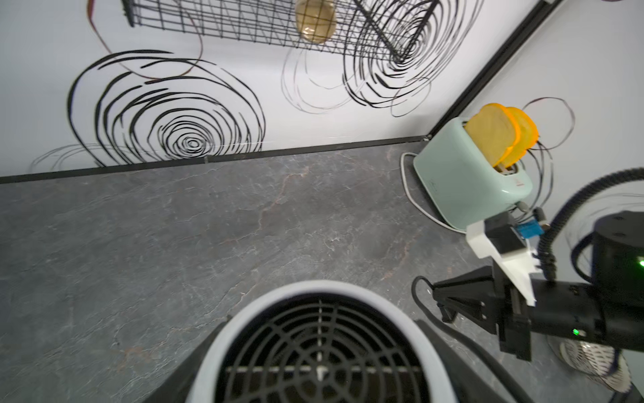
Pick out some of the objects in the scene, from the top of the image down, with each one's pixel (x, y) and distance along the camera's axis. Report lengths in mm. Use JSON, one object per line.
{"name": "round yellow object", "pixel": [494, 130], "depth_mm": 464}
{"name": "round yellow object", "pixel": [529, 136], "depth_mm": 443}
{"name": "mint green toaster", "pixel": [465, 189], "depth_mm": 517}

